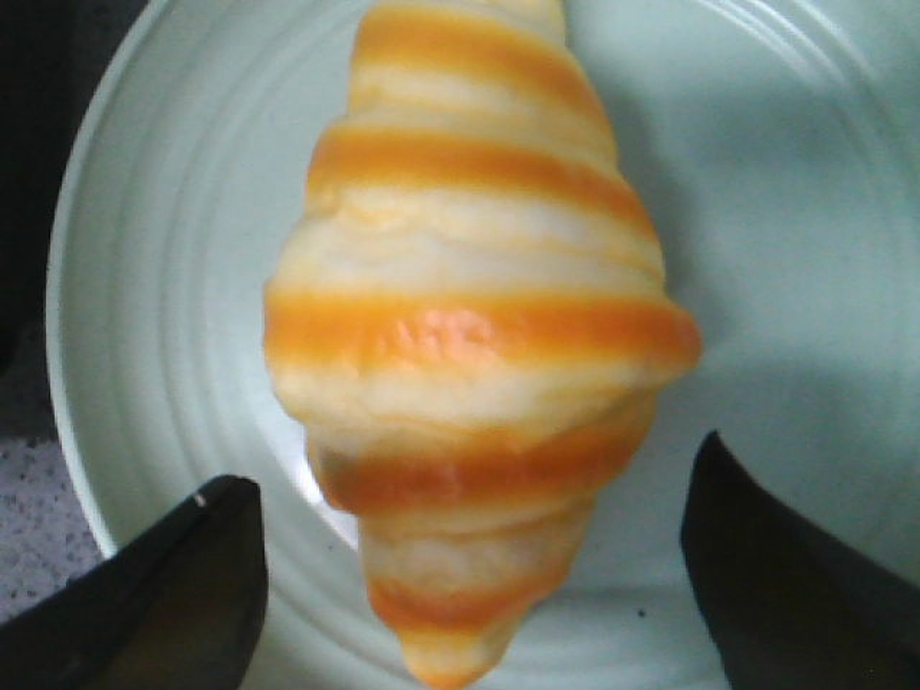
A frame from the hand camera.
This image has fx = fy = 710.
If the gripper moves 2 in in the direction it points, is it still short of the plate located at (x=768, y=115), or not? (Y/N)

Y

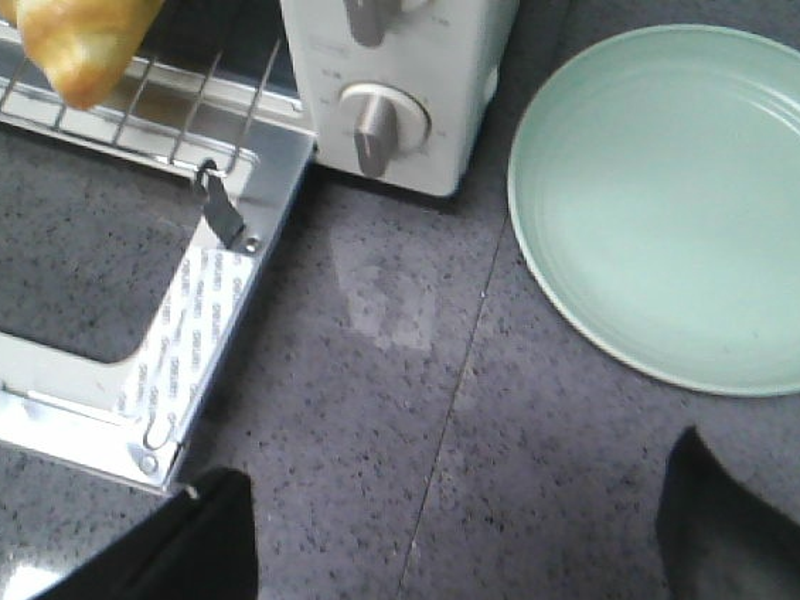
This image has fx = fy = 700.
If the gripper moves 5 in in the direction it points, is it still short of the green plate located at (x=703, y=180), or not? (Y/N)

Y

